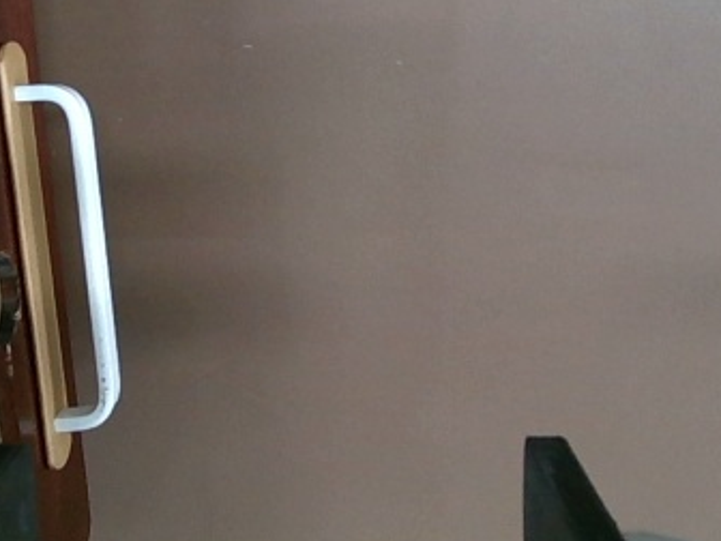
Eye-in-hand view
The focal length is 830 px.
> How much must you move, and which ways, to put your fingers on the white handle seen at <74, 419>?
left by 10.9 cm, down by 11.1 cm, forward by 21.0 cm
